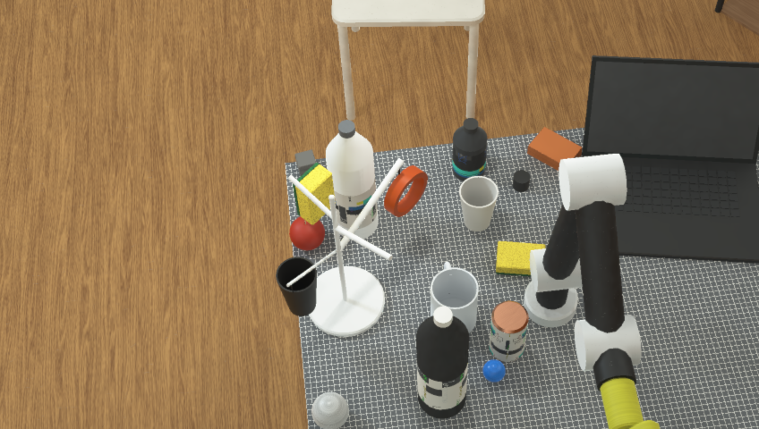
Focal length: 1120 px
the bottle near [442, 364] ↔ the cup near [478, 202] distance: 1.6 feet
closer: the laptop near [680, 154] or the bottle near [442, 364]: The bottle
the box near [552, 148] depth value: 7.6 feet
